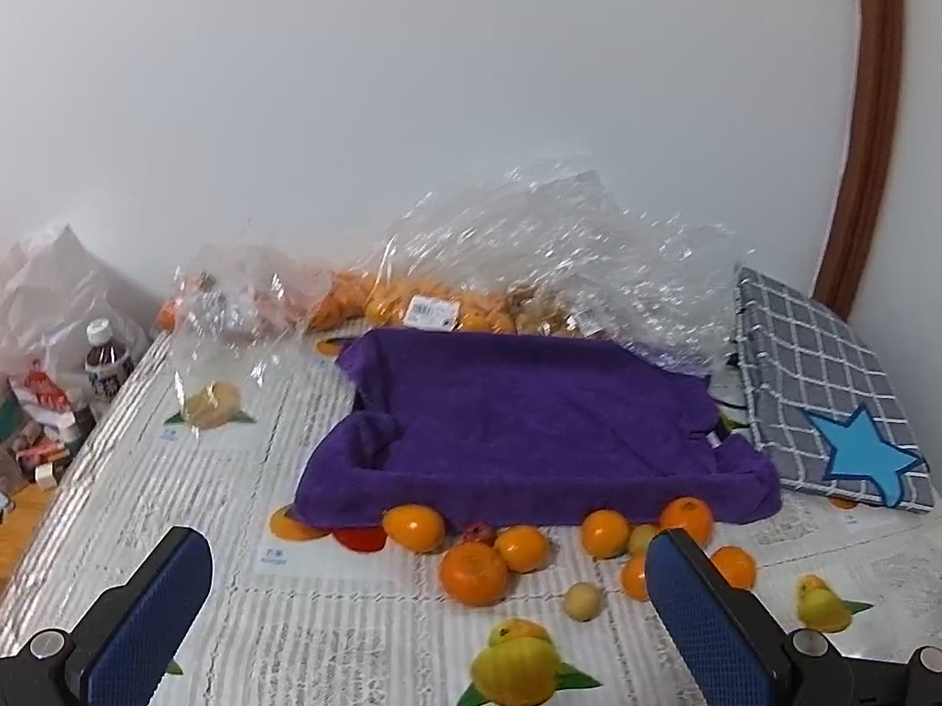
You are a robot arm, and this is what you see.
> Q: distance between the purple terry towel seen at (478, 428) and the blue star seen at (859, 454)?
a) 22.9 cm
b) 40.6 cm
b) 40.6 cm
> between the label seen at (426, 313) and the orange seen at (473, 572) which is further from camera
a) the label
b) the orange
a) the label
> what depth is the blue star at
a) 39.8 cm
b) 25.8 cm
a) 39.8 cm
